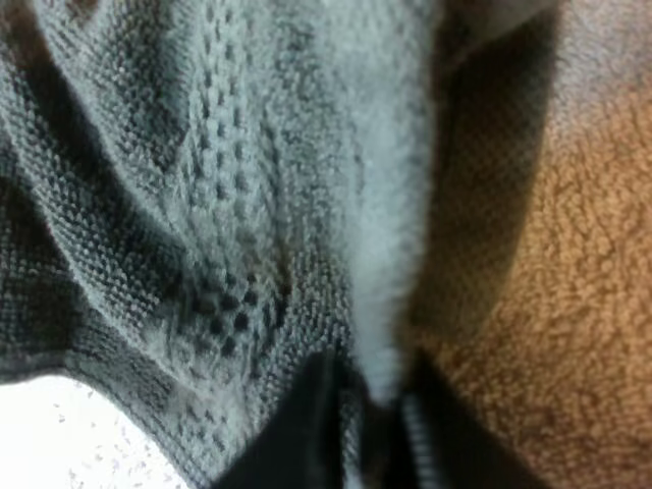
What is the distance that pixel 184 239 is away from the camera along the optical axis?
13.9cm

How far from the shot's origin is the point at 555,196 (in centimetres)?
12.1

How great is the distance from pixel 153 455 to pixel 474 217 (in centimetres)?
10.3

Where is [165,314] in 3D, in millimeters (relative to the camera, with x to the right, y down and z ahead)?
(-38, 14, 142)

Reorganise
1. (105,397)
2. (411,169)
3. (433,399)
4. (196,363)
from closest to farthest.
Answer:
(433,399)
(411,169)
(196,363)
(105,397)

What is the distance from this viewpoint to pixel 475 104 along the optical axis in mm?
121

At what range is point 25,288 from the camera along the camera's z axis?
0.510ft

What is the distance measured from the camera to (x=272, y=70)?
0.410 ft

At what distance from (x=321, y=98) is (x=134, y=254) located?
0.06m

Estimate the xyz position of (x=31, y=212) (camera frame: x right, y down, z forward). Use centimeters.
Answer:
(-7.3, -1.0, 15.1)

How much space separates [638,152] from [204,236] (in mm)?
89

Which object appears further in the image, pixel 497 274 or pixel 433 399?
pixel 497 274

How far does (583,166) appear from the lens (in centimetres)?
12.0

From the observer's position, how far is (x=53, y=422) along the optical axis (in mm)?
178

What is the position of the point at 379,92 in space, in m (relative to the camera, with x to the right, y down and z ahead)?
(0.009, -0.030, 0.116)

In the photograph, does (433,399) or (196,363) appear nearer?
(433,399)

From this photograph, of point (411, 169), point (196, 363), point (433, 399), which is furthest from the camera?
point (196, 363)

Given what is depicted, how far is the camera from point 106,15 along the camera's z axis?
0.14 metres

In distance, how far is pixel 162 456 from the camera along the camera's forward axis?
15.9 centimetres

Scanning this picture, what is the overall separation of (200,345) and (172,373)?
1.2 centimetres

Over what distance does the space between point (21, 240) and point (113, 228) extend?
0.089 feet

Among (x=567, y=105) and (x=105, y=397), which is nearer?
(x=567, y=105)

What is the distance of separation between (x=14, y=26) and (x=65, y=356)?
0.08m
